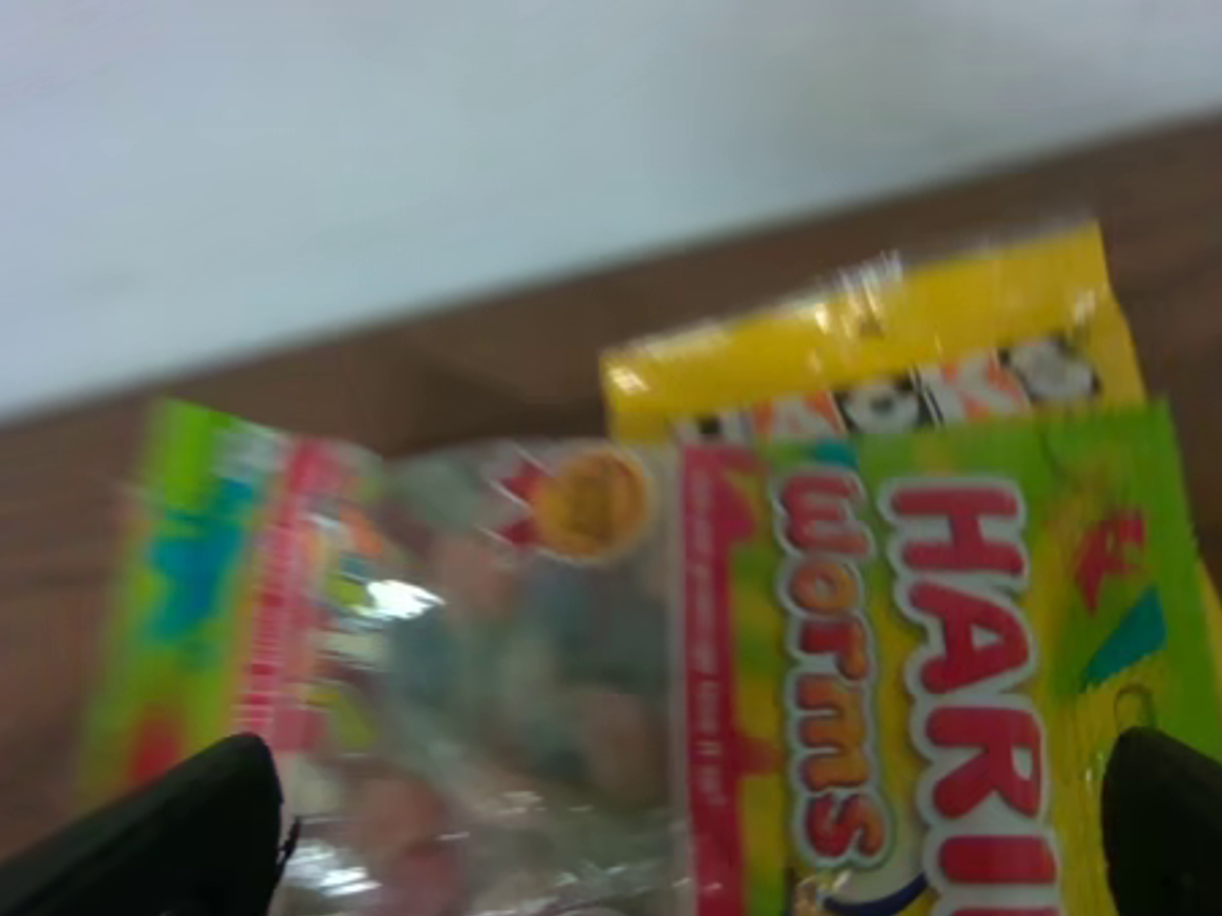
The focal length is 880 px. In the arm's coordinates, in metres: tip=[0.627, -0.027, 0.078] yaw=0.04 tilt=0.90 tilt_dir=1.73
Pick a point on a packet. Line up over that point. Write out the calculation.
Packet: at (971, 337)
Going straight down, the gripper lands at: (746, 857)
Gap right in the image ≈ 0.052 m
Gap up in the image ≈ 0.098 m
Image right, in the arm's axes = (cos(yaw), sin(yaw)) = (cos(0.04), sin(0.04)) = (0.999, 0.040)
Image up, in the arm's axes = (-sin(yaw), cos(yaw)) = (-0.040, 0.999)
Move = gap right × image right + gap up × image up = 0.052 × (0.999, 0.040) + 0.098 × (-0.040, 0.999) = (0.048, 0.100) m
New position = tip + move = (0.627, -0.027) + (0.048, 0.100) = (0.675, 0.073) m
Length of the move = √(0.048² + 0.100²) = 0.111 m
Lined up before the move (within 0.02 m)? 0.111 ≥ 0.02, so no
